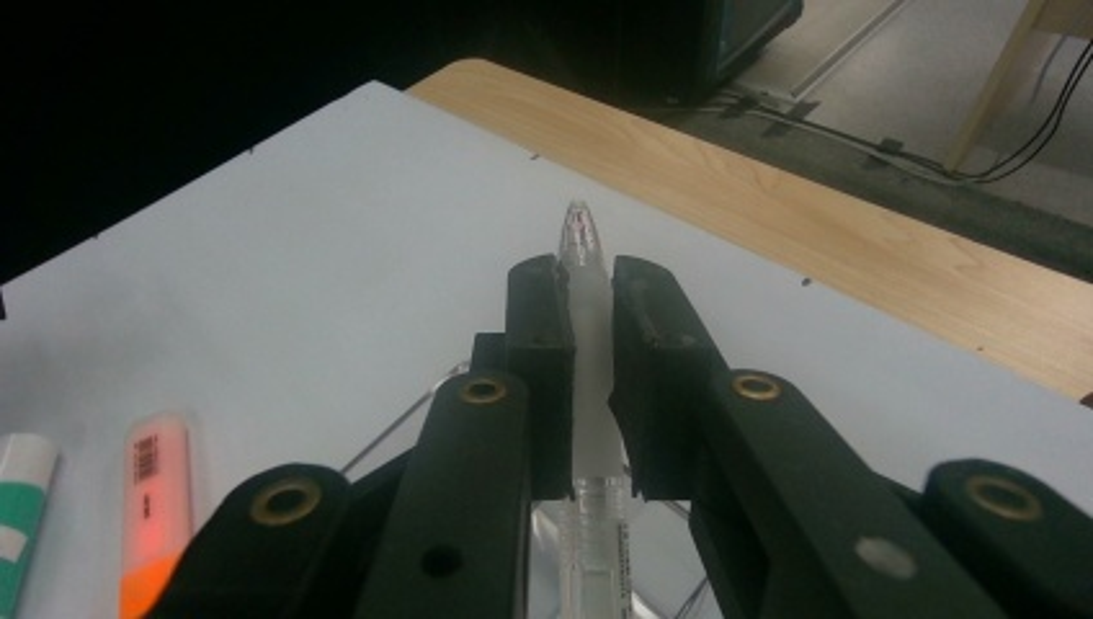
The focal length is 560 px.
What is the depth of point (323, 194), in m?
0.399
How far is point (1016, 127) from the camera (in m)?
1.405
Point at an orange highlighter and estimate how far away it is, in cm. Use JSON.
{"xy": [158, 535], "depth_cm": 23.3}
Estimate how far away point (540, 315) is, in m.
0.088
